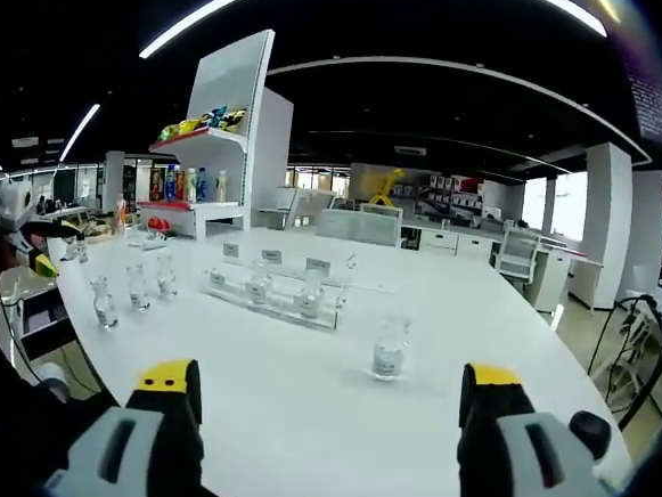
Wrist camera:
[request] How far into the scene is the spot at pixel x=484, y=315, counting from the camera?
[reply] ~19.7 in
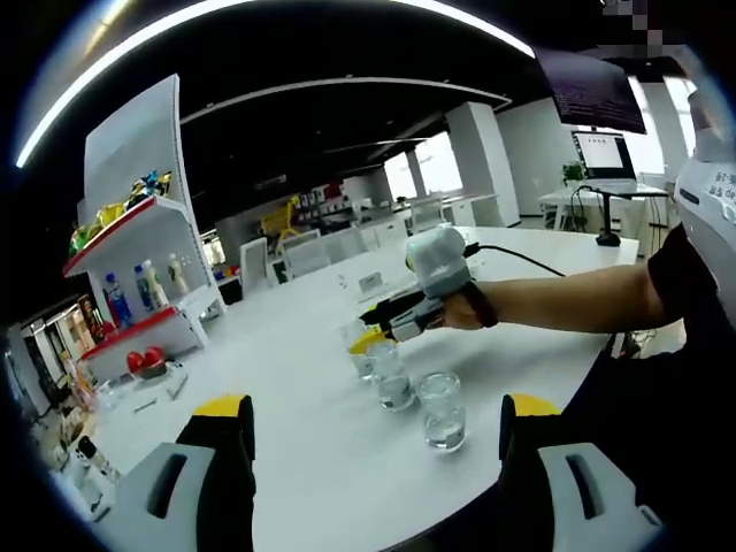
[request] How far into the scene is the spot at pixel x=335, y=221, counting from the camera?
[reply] ~230.5 in
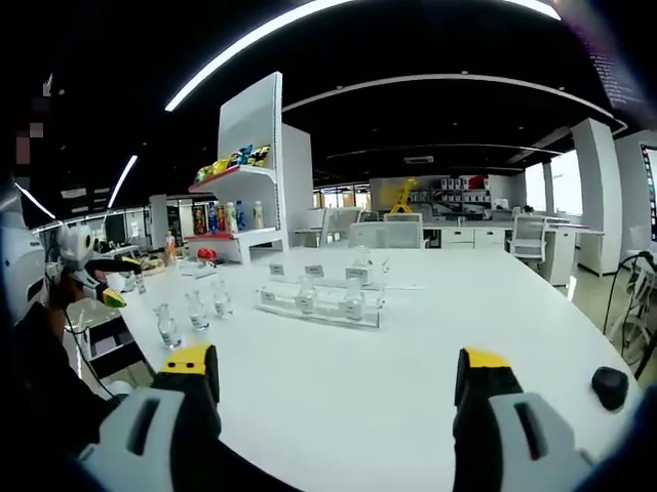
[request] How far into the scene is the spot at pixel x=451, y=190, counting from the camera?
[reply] ~204.5 in
